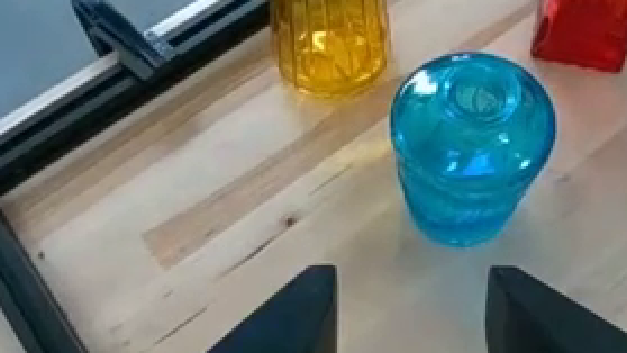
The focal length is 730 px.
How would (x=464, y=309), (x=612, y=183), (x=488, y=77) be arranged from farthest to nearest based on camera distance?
1. (x=612, y=183)
2. (x=464, y=309)
3. (x=488, y=77)

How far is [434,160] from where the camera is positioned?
294mm

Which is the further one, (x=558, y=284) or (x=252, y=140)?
(x=252, y=140)

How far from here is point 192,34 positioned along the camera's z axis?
0.423 m

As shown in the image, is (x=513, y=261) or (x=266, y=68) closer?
(x=513, y=261)

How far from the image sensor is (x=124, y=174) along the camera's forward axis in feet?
1.308

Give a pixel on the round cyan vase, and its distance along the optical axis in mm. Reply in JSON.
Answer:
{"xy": [470, 147], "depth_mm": 289}

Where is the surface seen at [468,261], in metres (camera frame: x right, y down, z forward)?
(0.077, 0.042, 0.356)

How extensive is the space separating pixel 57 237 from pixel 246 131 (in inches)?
4.43

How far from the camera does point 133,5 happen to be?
1.606 m

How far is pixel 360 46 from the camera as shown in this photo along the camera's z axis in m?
0.381

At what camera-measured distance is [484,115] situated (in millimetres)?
290

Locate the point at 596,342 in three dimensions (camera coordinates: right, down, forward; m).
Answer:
(0.031, 0.018, 0.077)

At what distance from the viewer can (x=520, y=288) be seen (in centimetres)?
9.4

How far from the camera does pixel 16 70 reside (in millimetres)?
1549

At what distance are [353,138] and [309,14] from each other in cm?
7.4

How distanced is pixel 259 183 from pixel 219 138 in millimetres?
37

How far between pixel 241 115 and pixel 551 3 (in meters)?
0.179
